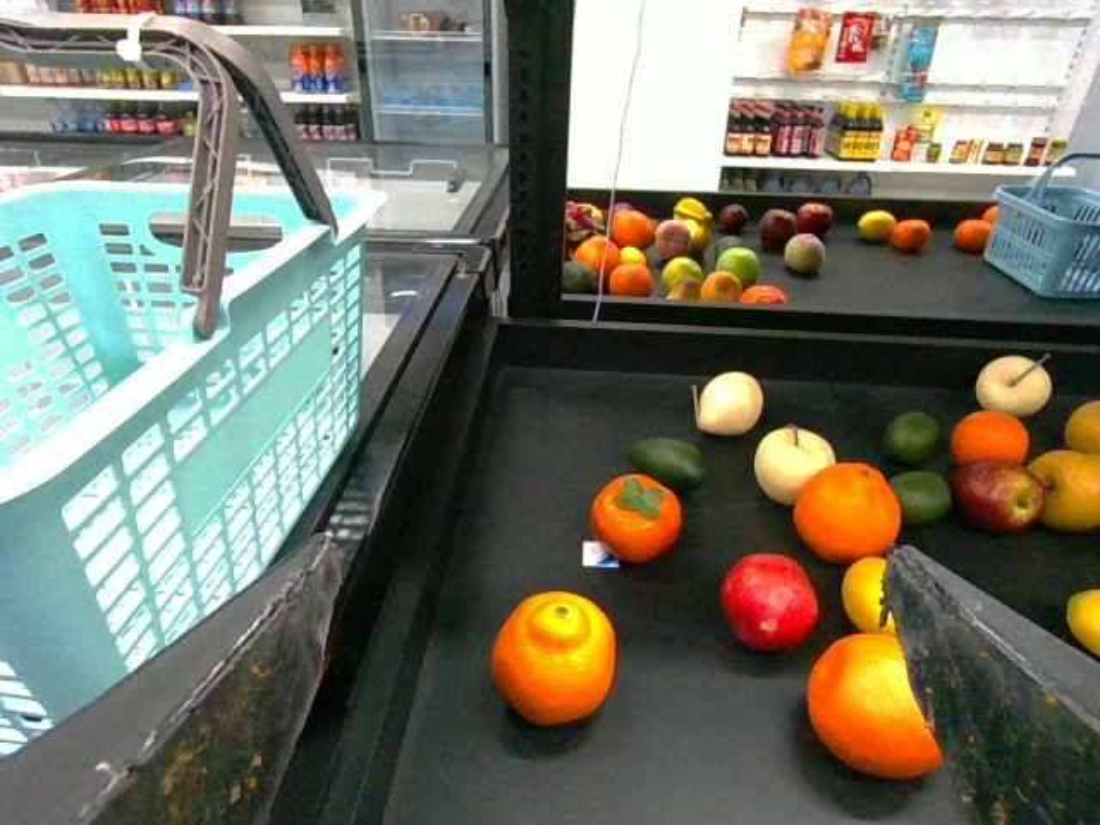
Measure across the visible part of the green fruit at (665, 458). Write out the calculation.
True span: about 8.7 cm
Edge pixels: (636, 442), (704, 479)
Span in pixels = sqrt((704 - 636)^2 + (479 - 442)^2) = 77 px
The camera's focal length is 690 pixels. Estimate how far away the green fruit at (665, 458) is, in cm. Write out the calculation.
Distance = focal length * true span / span in pixels = 690 * 8.7 / 77 = 78.0 cm
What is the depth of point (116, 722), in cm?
6.4
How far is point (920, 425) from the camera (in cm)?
82.3
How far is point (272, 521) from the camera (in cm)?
41.9
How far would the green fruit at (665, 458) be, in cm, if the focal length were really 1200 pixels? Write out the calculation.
Distance = focal length * true span / span in pixels = 1200 * 8.7 / 77 = 135.6 cm
